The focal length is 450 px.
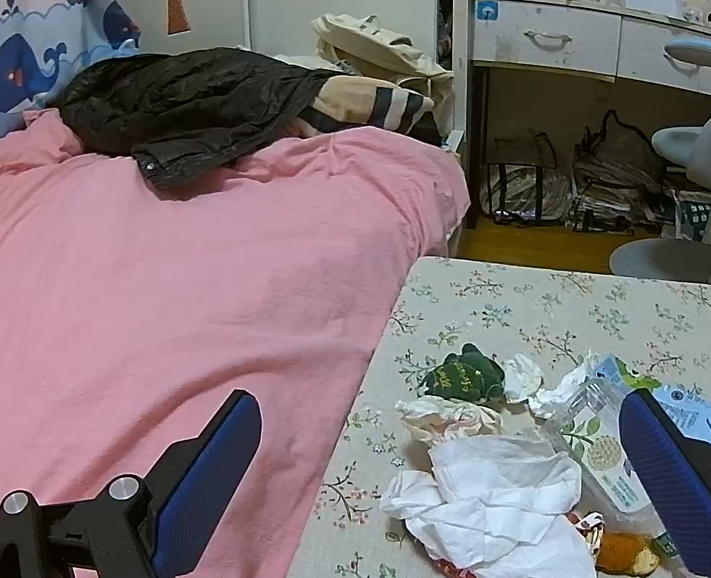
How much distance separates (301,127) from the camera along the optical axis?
74.3cm

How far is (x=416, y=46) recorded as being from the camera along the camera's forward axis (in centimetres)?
107.9

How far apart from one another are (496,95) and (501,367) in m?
1.503

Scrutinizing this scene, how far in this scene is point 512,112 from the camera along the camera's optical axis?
62.20 inches

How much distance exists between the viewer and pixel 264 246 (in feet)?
1.566

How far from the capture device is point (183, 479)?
8.2 centimetres

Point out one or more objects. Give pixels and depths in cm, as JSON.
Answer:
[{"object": "big tissue", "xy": [505, 515], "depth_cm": 21.6}, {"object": "orange peel", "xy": [622, 556], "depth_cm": 20.4}, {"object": "green wrapper", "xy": [466, 370], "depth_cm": 34.7}, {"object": "bed", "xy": [101, 320], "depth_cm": 35.5}, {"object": "table", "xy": [693, 320], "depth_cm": 38.7}]

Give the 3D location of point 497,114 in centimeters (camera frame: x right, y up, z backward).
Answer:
(54.4, 69.3, -160.5)

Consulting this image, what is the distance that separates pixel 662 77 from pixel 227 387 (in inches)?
50.65

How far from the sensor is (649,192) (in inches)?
52.78

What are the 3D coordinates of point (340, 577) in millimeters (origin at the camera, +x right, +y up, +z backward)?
(-17, -178, -237)

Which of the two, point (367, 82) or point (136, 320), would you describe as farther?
point (367, 82)

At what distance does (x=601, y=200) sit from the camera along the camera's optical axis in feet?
4.492

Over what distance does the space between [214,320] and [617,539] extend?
13.38 inches

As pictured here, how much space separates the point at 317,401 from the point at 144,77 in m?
1.001

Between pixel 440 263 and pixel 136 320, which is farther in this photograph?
pixel 440 263

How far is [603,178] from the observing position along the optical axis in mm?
1369

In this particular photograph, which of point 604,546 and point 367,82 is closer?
point 604,546
